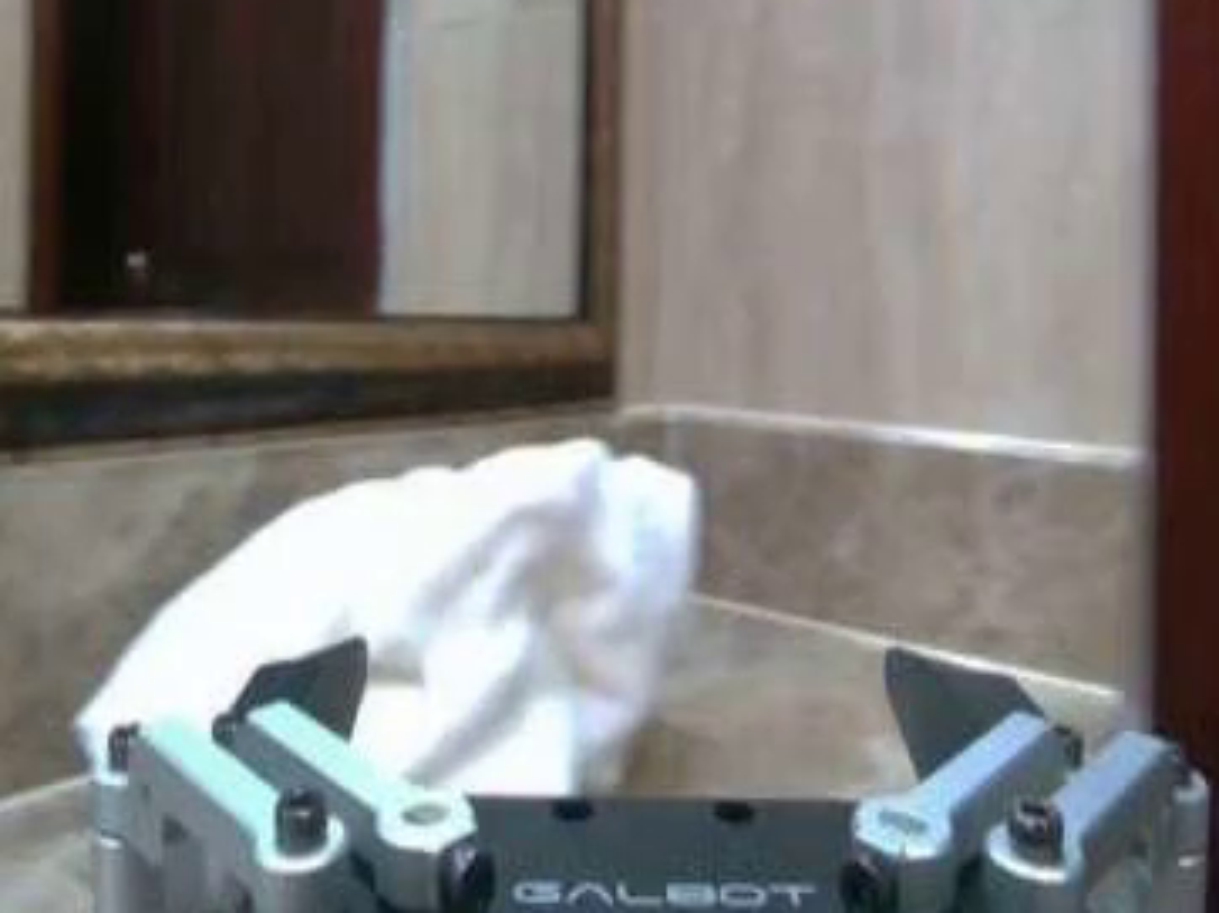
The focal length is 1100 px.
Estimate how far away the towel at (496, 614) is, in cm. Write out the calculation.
Actual size ~ 22.9 cm
Edge pixels: (179, 593), (673, 627)
Apparent size = sqrt((673 - 179)**2 + (627 - 593)**2) = 495 px
Distance = focal length * actual size / apparent size = 1100 * 22.9 / 495 = 50.9 cm
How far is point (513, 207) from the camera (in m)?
1.050
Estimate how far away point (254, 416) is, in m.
0.607
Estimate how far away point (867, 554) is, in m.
0.812
